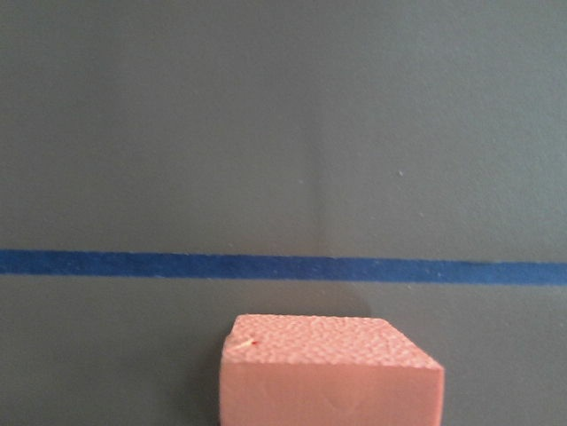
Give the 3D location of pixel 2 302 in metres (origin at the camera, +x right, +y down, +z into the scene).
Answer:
(-0.113, 0.035, 0.164)

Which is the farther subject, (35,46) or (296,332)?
(35,46)

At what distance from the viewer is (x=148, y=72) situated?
0.566ft

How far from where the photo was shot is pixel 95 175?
16.9cm

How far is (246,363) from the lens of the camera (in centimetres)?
11.0

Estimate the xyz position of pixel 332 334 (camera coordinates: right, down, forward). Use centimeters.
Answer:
(1.7, 4.1, 14.1)

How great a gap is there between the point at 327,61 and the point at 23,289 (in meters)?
0.157

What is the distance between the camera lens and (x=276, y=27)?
0.176 metres

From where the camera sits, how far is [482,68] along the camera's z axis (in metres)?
0.180

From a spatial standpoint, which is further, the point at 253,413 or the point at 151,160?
the point at 151,160

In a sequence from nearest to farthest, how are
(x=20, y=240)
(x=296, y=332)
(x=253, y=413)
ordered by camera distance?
(x=253, y=413) → (x=296, y=332) → (x=20, y=240)

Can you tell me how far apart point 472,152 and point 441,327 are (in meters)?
0.076

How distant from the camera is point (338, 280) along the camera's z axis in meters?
0.172

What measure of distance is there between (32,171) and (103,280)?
53mm

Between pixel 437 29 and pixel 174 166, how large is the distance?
12.8cm

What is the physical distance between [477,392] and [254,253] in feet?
0.366

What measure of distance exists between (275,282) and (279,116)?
0.229ft

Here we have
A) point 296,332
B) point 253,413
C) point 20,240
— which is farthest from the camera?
point 20,240

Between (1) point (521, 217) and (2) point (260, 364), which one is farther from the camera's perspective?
(1) point (521, 217)

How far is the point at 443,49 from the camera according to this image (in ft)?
0.589

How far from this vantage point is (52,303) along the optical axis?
16.5 cm

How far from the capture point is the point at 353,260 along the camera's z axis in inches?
6.82

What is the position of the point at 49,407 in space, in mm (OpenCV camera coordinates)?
(-94, 77, 163)
